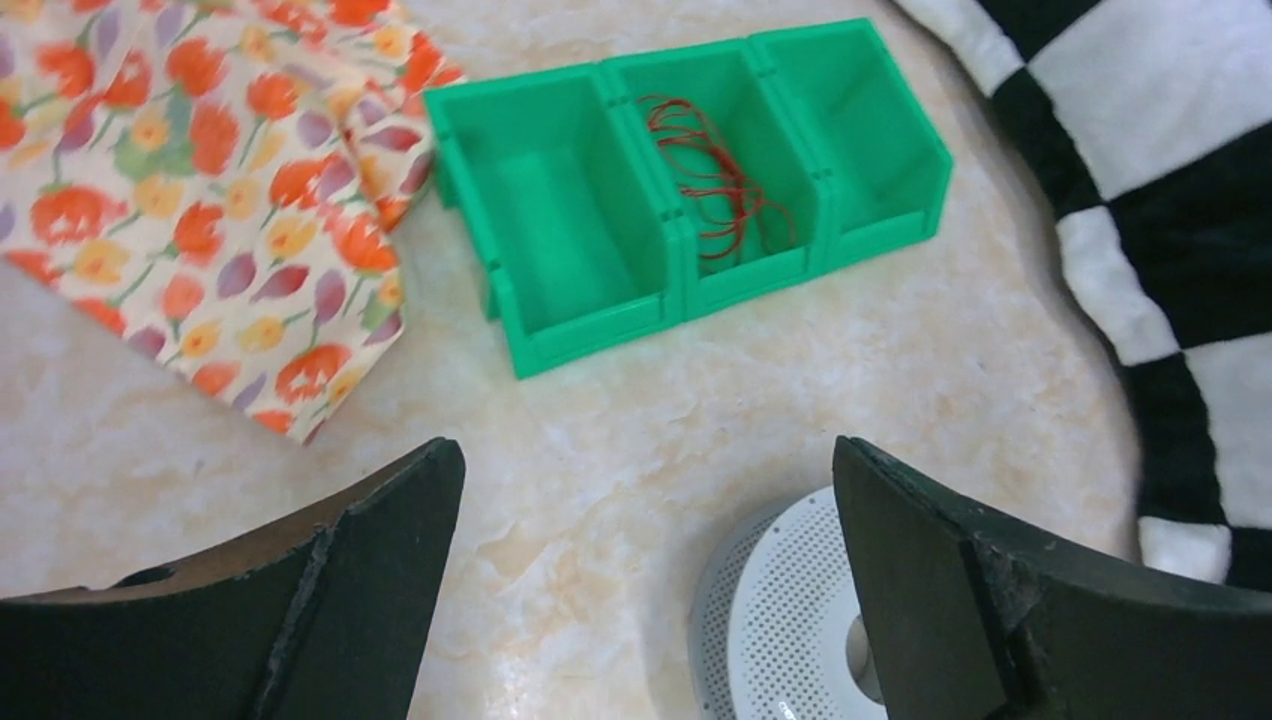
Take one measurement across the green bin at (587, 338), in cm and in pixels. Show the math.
Actual size ~ 18.5 cm
Edges: (654, 51), (741, 302)
Size in the image = sqrt((741 - 654)**2 + (302 - 51)**2) = 266 px
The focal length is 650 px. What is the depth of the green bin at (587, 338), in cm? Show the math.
Depth = focal length * actual size / size in the image = 650 * 18.5 / 266 = 45.2 cm
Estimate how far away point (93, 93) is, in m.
0.401
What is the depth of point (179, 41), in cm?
40.5
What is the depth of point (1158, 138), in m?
0.502
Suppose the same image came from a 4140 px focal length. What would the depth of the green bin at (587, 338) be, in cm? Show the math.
Depth = focal length * actual size / size in the image = 4140 * 18.5 / 266 = 287.9 cm
